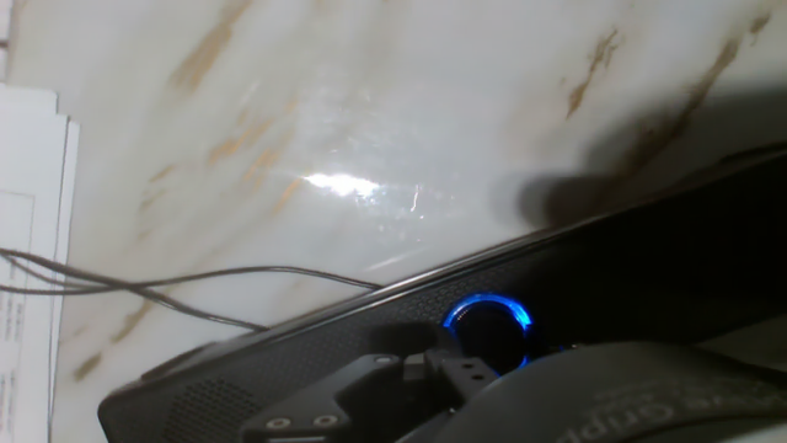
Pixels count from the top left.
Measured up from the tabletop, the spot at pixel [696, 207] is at 6.0 centimeters.
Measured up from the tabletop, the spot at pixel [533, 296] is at 6.1 centimeters.
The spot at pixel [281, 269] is 0.0 centimeters above the tabletop.
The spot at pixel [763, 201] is 5.0 centimeters above the tabletop.
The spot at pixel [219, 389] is 6.6 centimeters above the tabletop.
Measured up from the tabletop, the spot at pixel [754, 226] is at 5.4 centimeters.
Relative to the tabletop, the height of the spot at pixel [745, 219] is 5.5 centimeters.
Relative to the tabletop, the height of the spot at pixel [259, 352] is 6.6 centimeters.
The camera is 27.2 centimeters above the tabletop.
